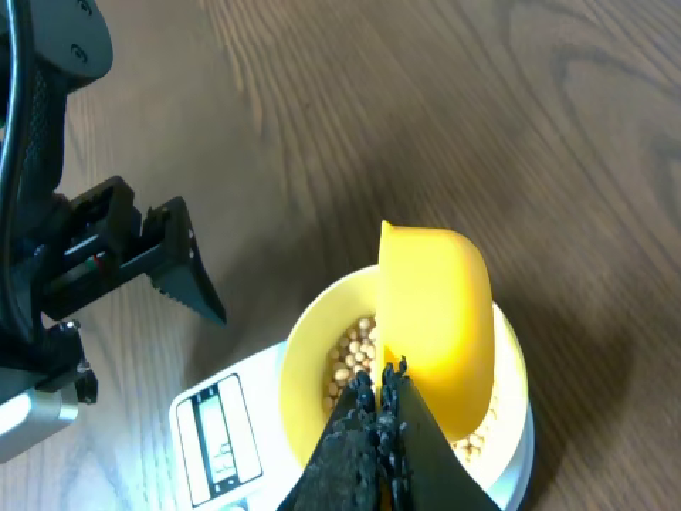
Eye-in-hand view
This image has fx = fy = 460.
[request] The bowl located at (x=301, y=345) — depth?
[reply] Roughly 25.1 cm.
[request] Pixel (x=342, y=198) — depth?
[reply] Roughly 36.9 cm.
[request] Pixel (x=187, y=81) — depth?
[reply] Roughly 49.1 cm.
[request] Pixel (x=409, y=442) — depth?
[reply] Roughly 6.9 cm.
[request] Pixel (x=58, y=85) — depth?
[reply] Roughly 17.6 cm.
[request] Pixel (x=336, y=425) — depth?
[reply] Roughly 7.8 cm.
